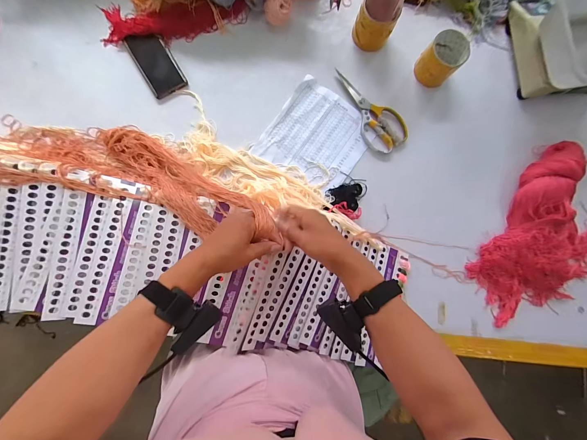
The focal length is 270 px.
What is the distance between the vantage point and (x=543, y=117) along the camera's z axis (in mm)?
666

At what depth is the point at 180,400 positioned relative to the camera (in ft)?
1.155

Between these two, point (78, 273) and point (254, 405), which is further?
point (78, 273)

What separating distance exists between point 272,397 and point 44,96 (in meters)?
0.731

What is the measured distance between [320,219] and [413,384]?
0.231 meters

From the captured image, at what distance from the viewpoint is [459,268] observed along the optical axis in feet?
2.025

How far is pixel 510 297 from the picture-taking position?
610 millimetres

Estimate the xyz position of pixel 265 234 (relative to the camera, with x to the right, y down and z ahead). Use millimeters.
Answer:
(-41, 21, 397)

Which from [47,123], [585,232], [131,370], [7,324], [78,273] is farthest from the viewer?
[7,324]

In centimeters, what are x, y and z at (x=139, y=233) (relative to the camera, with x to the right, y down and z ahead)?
(-26.9, 2.3, 47.2)

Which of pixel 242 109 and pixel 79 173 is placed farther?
pixel 242 109

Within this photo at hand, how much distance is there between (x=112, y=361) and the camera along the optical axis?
0.253 m

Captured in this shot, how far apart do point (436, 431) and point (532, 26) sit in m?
0.831

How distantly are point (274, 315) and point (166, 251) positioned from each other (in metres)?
0.218

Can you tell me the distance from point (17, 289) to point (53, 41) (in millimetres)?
520

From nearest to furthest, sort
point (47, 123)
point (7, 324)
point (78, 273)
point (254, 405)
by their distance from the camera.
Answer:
1. point (254, 405)
2. point (78, 273)
3. point (47, 123)
4. point (7, 324)

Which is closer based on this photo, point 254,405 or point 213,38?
point 254,405

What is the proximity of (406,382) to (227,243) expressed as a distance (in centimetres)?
27.2

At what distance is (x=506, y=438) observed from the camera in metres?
0.255

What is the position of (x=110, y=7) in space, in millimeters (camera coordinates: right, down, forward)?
(-400, -465, 590)

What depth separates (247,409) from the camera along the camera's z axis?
0.305 metres

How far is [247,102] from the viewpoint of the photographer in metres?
0.634

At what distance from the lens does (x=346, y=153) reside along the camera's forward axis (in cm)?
61.2
